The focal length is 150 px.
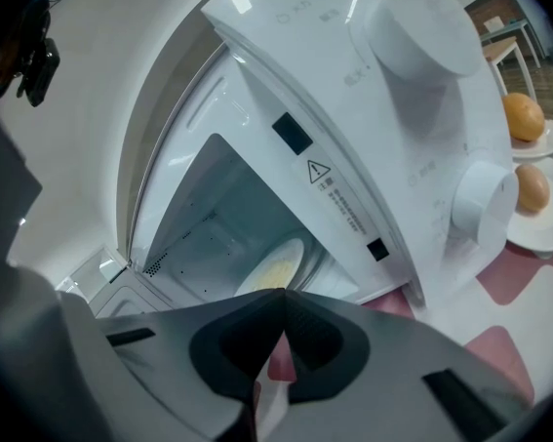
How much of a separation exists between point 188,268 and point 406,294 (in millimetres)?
368

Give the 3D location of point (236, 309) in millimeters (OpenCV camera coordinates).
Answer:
(-21, 47, 71)

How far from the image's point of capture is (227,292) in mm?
318

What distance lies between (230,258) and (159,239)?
249 millimetres

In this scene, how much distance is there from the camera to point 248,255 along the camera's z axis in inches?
16.68

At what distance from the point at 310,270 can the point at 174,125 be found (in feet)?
0.643

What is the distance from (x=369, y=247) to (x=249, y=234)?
37.3cm

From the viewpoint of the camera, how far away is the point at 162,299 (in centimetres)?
20.9

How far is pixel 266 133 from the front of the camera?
7.3 centimetres

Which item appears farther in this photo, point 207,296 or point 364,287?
point 207,296

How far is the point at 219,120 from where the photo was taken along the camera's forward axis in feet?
0.241

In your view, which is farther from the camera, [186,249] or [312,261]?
[186,249]

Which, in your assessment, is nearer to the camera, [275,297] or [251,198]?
[275,297]

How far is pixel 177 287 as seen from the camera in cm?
24.0

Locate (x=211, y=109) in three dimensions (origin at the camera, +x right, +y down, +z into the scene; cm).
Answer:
(-4.0, -6.6, 7.1)

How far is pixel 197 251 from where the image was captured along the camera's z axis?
0.332 meters

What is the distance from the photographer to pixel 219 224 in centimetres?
42.2

